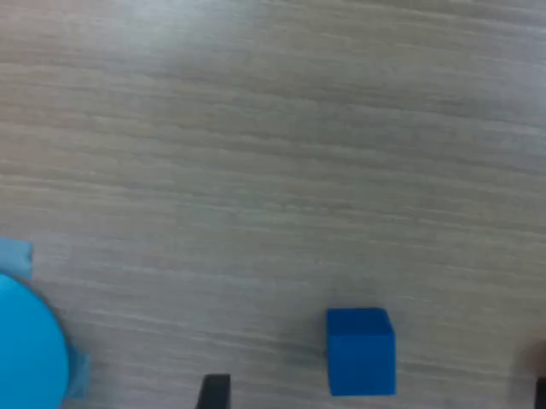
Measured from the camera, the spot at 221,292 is 22 cm away.
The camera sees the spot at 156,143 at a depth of 21 cm.
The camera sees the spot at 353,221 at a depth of 21 cm.
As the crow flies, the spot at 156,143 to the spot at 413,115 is 10 cm.
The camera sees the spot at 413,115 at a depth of 21 cm.
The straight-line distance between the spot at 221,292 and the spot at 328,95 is 9 cm.
